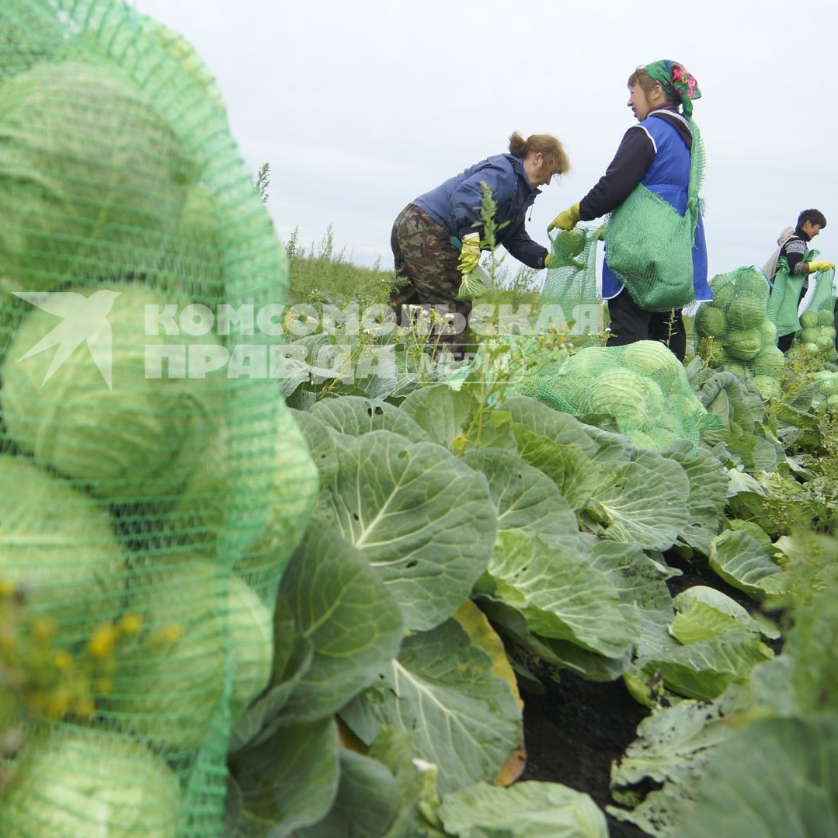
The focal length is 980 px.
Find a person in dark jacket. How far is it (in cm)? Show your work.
Pixel: (664, 179)
Opposite edges: (641, 340), (658, 60)
Size in pixels = sqrt((658 - 641)^2 + (340 - 60)^2) = 281 px
True size: about 140.3 cm
Distance = focal length * true size / size in pixels = 980 * 140.3 / 281 = 489.3 cm
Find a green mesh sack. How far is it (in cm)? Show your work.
Pixel: (627, 392)
Opposite edges: (544, 371), (706, 412)
Size in pixels = sqrt((706 - 544)^2 + (412 - 371)^2) = 167 px
True size: about 64.4 cm
Distance = focal length * true size / size in pixels = 980 * 64.4 / 167 = 377.9 cm
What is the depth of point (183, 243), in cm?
164.7
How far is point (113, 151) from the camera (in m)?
1.566
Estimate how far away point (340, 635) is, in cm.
186.4
